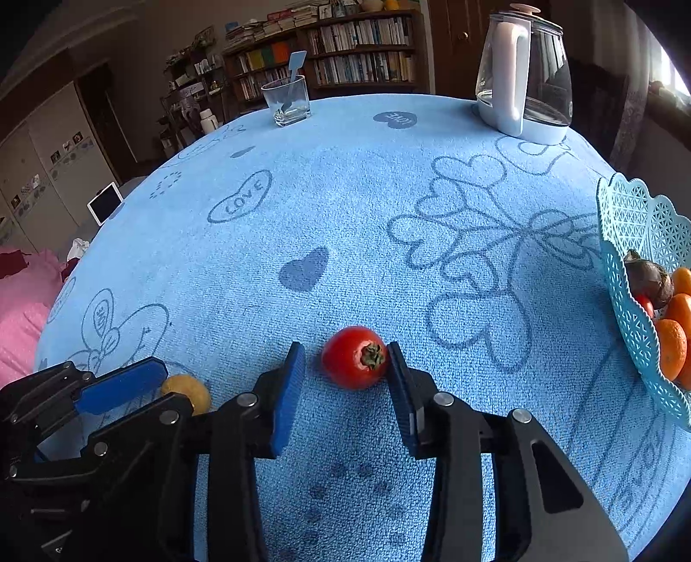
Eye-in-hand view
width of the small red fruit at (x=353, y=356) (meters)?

About 0.028 m across.

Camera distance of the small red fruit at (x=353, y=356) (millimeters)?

That's 106 mm.

